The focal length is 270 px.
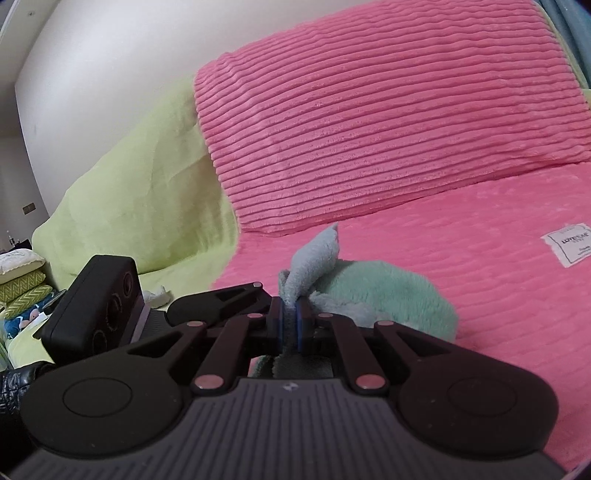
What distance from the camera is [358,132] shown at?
47.2 cm

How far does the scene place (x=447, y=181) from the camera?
1.507ft

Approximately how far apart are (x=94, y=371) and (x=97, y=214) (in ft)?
3.203

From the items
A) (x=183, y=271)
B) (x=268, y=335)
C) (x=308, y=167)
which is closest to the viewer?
(x=268, y=335)

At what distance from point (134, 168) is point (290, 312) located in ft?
2.543

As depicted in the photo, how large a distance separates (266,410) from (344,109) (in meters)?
0.516

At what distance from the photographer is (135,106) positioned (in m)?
0.730

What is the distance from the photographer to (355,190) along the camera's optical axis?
52.4cm

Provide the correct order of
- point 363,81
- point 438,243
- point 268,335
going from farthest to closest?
point 363,81, point 438,243, point 268,335

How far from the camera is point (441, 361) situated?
6.2 cm

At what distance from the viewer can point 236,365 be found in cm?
6.7

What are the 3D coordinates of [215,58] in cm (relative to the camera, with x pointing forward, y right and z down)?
(62.4, -22.2, -52.6)

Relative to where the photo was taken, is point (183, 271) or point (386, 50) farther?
point (183, 271)

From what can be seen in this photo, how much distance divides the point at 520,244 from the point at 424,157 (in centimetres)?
25.2

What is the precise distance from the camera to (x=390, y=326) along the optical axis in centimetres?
8.8

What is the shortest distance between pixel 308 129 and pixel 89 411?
1.742 feet

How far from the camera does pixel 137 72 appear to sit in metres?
0.675

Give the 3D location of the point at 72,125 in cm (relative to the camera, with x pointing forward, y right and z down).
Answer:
(81.3, -95.0, -51.6)

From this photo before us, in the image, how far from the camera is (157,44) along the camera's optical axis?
2.044ft

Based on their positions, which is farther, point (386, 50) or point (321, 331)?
point (386, 50)

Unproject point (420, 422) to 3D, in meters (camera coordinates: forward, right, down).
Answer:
(0.043, 0.025, 0.035)

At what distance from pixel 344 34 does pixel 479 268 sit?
0.477 metres

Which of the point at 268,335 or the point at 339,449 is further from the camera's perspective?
the point at 268,335
